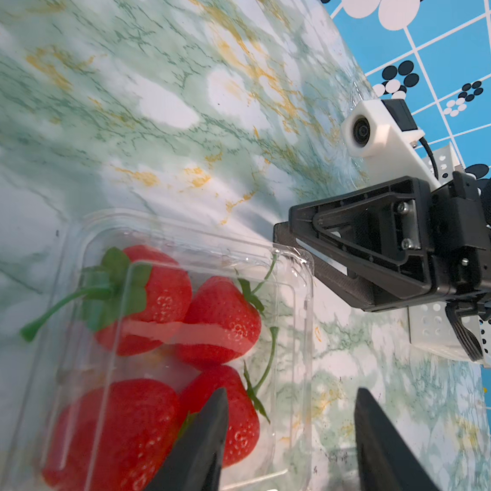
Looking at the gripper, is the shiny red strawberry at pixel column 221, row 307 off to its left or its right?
left
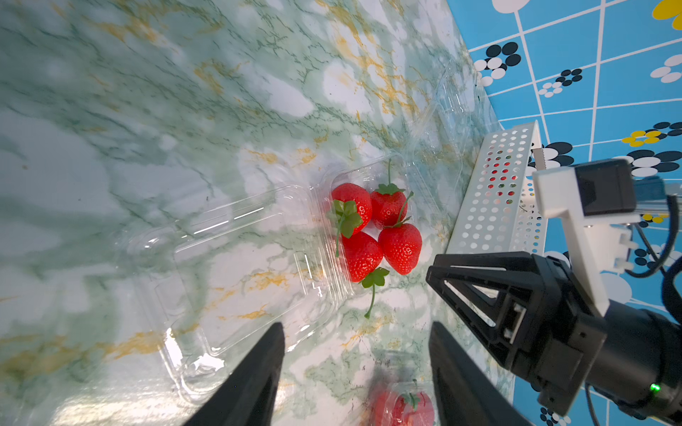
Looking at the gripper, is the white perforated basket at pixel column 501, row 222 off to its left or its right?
right
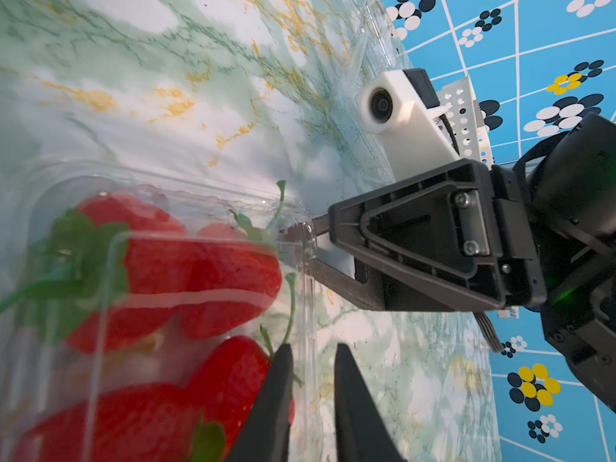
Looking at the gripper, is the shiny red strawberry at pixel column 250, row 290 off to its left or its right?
left
